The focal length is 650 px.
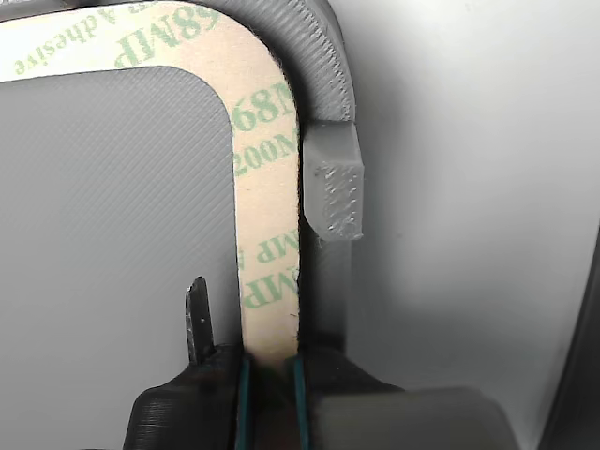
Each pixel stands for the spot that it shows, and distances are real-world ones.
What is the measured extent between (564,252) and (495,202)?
0.029 metres

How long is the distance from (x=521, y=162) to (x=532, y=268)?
0.112ft

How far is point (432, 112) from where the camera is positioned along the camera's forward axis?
0.515ft

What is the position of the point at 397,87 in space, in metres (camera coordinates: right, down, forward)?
(0.021, -0.037, 0.154)

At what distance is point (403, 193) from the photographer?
0.167 m

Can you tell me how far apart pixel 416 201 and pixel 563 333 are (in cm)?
7.0

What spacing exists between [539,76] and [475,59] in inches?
0.71

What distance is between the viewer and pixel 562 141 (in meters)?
0.159

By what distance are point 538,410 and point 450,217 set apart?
0.285 ft

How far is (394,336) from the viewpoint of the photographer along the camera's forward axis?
0.189 m

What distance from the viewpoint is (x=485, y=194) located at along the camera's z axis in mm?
167

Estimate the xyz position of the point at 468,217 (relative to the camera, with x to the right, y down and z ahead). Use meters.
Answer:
(0.042, -0.006, 0.170)

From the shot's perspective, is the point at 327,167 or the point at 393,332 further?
the point at 393,332

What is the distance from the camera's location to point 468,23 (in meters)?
0.145

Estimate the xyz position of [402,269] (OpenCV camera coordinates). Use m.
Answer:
(0.025, 0.008, 0.178)

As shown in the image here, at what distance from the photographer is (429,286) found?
0.594 ft

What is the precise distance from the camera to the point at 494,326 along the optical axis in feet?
0.617

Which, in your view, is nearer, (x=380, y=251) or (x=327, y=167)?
(x=327, y=167)

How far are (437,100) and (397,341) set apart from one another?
74 mm

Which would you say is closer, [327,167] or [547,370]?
[327,167]

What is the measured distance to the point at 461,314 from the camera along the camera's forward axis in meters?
0.186
